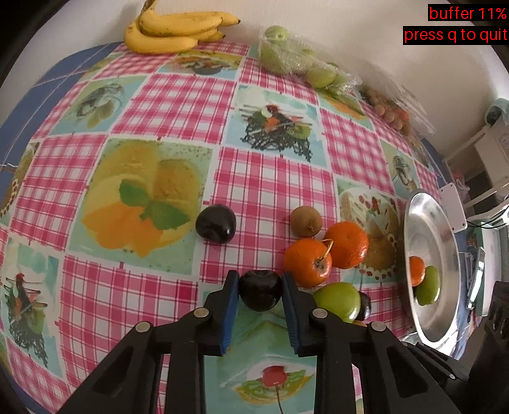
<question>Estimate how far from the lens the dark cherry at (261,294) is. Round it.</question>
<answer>0.11 m, roughly.</answer>
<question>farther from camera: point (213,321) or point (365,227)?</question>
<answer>point (365,227)</answer>
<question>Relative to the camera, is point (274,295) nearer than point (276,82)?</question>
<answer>Yep.</answer>
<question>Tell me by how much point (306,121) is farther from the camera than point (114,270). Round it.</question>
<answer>0.11 m farther.</answer>
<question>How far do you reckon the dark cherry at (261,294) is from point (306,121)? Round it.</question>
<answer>Somewhere around 0.22 m.</answer>
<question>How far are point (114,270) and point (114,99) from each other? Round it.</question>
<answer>Around 0.21 m.</answer>
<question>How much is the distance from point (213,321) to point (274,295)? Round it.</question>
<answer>About 0.05 m apart.</answer>
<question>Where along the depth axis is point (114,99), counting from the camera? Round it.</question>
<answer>It's roughly 0.16 m from the lens.</answer>
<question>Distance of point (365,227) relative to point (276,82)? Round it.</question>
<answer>Somewhere around 0.24 m.</answer>
